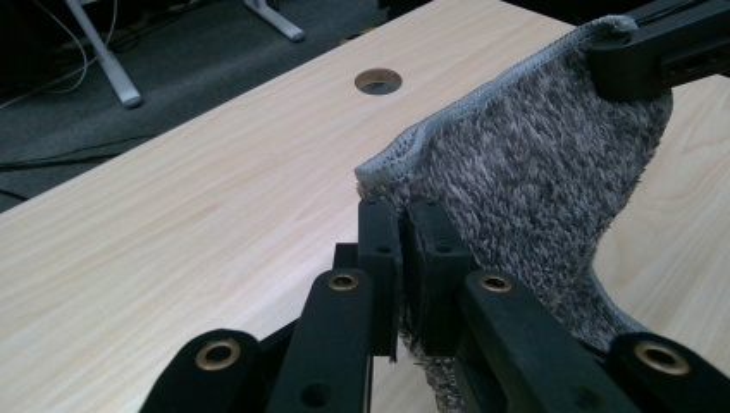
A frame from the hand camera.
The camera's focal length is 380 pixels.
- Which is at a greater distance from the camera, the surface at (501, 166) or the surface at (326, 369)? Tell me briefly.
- Farther: the surface at (501, 166)
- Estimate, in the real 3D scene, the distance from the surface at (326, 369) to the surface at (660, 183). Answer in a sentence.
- That's roughly 34.2 centimeters.
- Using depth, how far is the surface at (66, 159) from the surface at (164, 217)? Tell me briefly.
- Roughly 135.9 centimeters.
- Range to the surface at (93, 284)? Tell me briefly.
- Maybe 25.2 centimeters.
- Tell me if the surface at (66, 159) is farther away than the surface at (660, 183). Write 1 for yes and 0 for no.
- 1
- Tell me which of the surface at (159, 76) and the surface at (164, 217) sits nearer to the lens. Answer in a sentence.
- The nearer one is the surface at (164, 217).
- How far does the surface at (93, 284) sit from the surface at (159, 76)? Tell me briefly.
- ~165.6 centimeters
